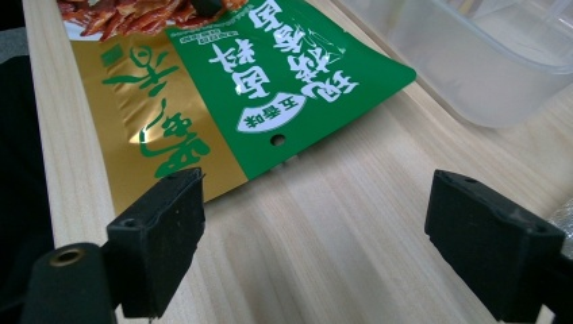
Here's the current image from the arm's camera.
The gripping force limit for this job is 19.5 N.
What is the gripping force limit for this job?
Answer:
The gripping force limit is 19.5 N.
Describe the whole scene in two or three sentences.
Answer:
A green and gold food packet with Chinese writing lies on a light wood-grain surface. A clear plastic container sits at the upper right, and the two dark jaws of a gripper are open in the foreground.
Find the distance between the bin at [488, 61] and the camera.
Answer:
13.0 centimeters
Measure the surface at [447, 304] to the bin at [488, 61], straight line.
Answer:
10.7 centimeters
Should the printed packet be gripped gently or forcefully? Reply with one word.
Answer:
Gently
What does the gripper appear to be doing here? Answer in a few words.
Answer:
Reaching toward a food packet
